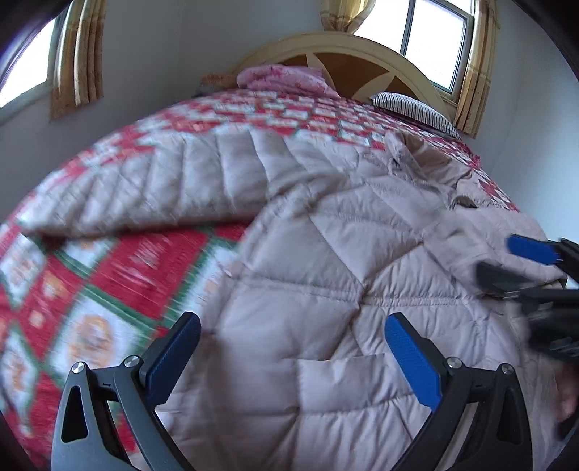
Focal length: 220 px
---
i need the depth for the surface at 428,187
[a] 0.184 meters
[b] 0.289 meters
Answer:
b
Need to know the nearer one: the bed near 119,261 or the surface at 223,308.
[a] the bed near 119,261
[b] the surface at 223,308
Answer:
b
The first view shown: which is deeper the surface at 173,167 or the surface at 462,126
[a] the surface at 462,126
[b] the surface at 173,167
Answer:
a
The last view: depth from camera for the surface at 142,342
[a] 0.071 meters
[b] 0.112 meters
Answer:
b
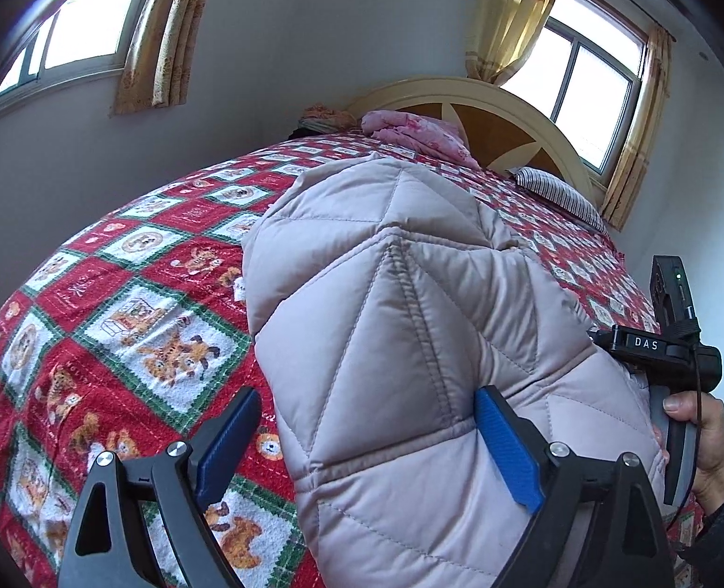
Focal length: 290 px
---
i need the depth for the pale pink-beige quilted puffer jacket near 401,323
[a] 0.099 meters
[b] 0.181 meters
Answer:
a
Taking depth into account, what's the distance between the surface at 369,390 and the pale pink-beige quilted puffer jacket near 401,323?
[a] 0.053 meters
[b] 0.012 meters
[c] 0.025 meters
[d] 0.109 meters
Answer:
c
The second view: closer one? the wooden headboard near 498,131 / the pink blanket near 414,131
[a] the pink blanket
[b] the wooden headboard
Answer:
a
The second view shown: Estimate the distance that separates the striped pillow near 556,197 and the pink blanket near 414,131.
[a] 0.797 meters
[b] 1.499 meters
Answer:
a
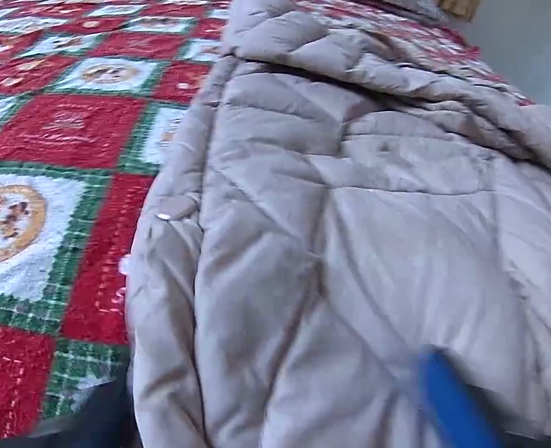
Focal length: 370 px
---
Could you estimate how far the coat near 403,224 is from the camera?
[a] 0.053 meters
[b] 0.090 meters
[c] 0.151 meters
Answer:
c
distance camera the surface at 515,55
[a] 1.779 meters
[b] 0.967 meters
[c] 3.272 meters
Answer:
a
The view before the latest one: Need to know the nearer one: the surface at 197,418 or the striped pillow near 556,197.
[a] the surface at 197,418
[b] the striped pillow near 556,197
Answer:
a
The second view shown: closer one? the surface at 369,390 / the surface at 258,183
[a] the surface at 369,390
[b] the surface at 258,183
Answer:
a
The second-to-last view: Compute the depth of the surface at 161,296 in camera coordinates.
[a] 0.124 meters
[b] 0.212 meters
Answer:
b
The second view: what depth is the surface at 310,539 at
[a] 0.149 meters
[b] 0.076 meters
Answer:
b
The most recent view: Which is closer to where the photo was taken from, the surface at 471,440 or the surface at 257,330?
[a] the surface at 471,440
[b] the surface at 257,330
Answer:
a
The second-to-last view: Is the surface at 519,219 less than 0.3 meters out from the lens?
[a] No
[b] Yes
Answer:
a
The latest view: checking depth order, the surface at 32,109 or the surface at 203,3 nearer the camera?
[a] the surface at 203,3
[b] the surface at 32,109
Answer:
b
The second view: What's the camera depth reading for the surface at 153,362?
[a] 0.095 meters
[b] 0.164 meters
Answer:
b
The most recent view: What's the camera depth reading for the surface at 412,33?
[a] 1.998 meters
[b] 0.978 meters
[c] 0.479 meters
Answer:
b
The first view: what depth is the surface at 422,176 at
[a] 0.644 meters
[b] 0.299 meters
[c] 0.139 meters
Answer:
b
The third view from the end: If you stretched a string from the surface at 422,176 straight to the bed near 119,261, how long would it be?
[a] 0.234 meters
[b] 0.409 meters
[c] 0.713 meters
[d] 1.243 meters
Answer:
b
